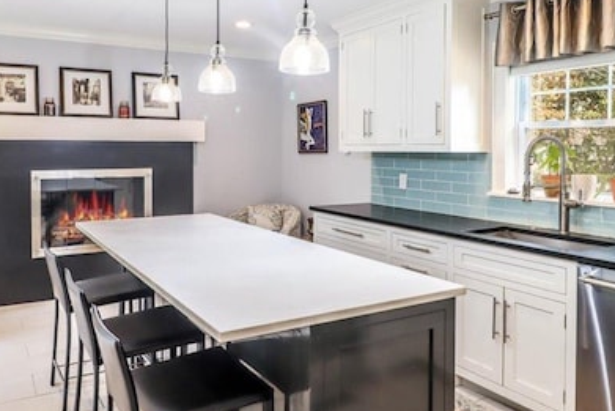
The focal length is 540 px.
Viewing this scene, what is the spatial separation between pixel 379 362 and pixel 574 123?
2194 mm

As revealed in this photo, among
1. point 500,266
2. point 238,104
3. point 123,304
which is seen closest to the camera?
point 500,266

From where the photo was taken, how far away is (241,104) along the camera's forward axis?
5.70m

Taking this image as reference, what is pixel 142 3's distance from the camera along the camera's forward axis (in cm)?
374

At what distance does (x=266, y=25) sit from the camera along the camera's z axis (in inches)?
177

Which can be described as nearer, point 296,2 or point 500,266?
point 500,266

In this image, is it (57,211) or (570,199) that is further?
(57,211)

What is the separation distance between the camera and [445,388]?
78.0 inches

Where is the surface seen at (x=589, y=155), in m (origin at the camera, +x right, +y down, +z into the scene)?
(1.61, -0.30, 3.23)

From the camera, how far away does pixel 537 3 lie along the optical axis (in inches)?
125

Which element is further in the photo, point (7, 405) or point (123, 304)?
point (123, 304)

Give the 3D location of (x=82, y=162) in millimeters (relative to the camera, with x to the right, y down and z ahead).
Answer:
(-2055, -389, 4805)

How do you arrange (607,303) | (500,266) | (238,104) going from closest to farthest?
(607,303) < (500,266) < (238,104)

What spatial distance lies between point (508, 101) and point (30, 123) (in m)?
3.76

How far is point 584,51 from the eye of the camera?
9.71 ft

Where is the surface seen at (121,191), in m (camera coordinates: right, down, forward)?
(-1.78, -0.14, 5.09)

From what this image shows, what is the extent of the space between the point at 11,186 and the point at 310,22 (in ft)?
11.7

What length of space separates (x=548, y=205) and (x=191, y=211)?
3334mm

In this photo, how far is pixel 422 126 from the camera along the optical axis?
3631mm

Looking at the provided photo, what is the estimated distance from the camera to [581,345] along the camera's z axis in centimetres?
255

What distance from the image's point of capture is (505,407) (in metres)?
3.07

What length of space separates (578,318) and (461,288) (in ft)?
3.11

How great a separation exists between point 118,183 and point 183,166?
0.65m
